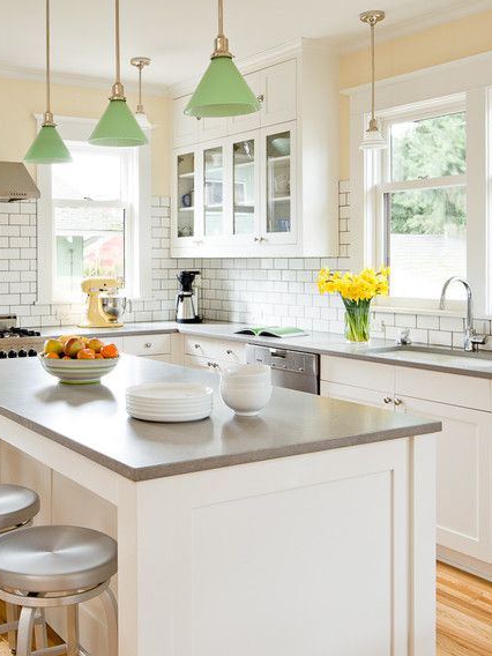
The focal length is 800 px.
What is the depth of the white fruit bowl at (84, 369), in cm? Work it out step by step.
Edges: (40, 361), (119, 362)
Physical size: about 29.8 cm
Size in the image = sqrt((119 - 40)^2 + (362 - 361)^2) = 79 px
Depth = focal length * physical size / size in the image = 800 * 29.8 / 79 = 301.8 cm
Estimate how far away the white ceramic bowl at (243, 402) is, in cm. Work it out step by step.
Edges: (220, 395), (271, 395)
Physical size: about 15.0 cm
Size in the image = 271 - 220 = 51 px
Depth = focal length * physical size / size in the image = 800 * 15.0 / 51 = 235.3 cm
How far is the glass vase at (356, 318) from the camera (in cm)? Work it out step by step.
Edges: (356, 299), (355, 342)
Physical size: about 24.7 cm
Size in the image = sqrt((356 - 355)^2 + (342 - 299)^2) = 43 px
Depth = focal length * physical size / size in the image = 800 * 24.7 / 43 = 459.5 cm
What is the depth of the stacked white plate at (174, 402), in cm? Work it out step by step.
Edges: (125, 402), (213, 402)
Physical size: about 25.3 cm
Size in the image = 213 - 125 = 88 px
Depth = focal length * physical size / size in the image = 800 * 25.3 / 88 = 230.0 cm
